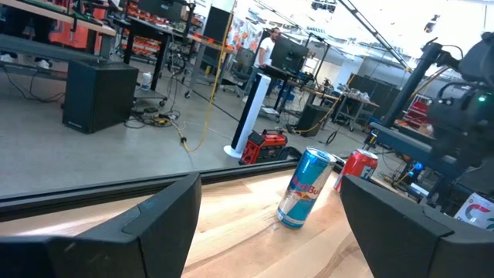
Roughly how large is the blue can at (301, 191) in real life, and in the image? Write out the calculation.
True size ≈ 13.7 cm
Edges: (285, 225), (322, 151)
Size in the image = √((322 - 285)² + (225 - 151)²) = 83 px
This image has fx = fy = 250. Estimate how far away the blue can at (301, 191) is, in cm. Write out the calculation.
Depth = focal length · true size / size in the image = 250 · 13.7 / 83 = 41.3 cm
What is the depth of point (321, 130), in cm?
498.1
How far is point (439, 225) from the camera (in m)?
0.063
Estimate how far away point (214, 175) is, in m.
0.469
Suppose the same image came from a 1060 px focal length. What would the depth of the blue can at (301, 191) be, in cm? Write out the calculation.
Depth = focal length · true size / size in the image = 1060 · 13.7 / 83 = 175.0 cm
